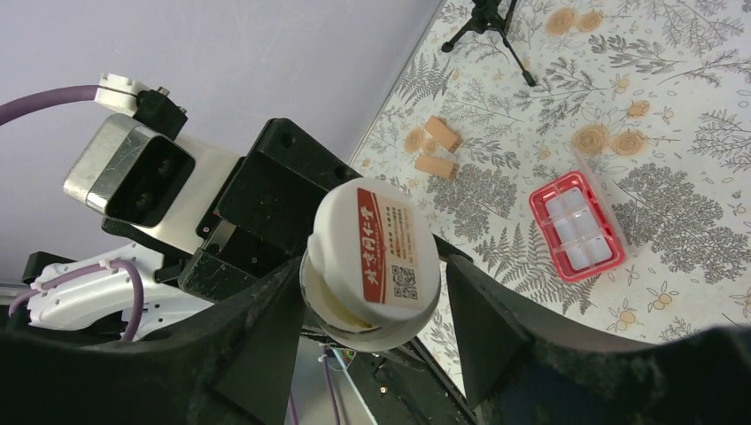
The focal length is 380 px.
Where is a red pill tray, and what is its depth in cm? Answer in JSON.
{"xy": [580, 232], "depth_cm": 41.8}
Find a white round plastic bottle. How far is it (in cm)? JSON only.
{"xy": [371, 263], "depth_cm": 11.8}
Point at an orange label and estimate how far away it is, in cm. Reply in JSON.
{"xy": [387, 223], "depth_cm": 12.9}
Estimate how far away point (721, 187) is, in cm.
34.5
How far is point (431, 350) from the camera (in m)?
0.523
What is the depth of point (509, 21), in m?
0.557
